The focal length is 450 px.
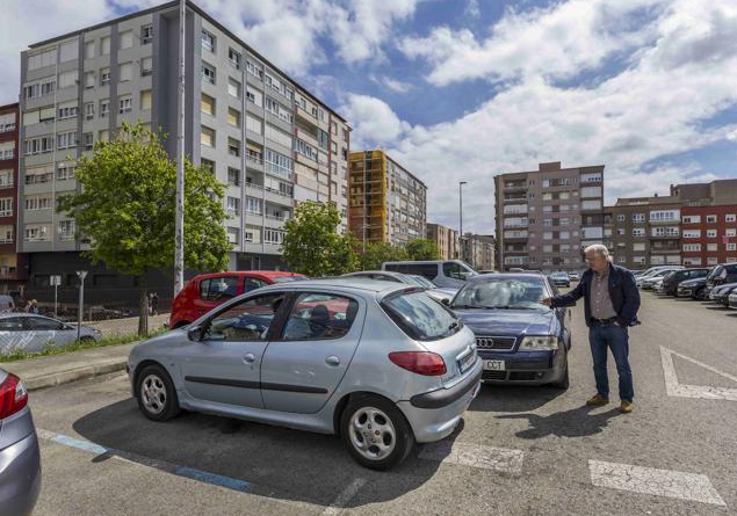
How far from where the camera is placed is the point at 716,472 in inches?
132

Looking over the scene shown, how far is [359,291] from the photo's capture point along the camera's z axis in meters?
3.85

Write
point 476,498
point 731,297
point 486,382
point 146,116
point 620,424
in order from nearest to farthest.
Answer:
point 476,498 → point 620,424 → point 486,382 → point 731,297 → point 146,116

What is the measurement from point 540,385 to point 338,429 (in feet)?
10.9

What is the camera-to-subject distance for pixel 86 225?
1639cm

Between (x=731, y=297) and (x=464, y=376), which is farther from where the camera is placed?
(x=731, y=297)

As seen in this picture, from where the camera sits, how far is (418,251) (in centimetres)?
7276

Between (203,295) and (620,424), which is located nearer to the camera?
(620,424)

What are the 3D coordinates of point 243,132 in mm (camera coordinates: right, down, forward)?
(-11397, -11388, 40707)

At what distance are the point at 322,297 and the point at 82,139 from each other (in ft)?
143

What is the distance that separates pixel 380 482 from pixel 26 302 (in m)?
39.7

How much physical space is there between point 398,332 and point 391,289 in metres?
0.58

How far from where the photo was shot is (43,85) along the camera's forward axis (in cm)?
4052

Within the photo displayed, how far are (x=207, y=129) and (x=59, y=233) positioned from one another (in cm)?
1603

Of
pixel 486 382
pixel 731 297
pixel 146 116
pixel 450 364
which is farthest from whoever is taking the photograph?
pixel 146 116

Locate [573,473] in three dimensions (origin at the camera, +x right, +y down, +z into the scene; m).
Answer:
(1.55, 1.63, 3.39)

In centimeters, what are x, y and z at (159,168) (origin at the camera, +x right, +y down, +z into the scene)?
(-729, -312, 1562)

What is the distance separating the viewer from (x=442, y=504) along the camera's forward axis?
9.82 feet

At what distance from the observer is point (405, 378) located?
3.37 m

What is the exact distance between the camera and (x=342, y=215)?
192ft

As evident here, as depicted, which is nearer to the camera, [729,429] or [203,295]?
[729,429]

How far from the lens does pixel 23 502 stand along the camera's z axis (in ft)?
7.49

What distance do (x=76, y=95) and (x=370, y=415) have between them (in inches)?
1810
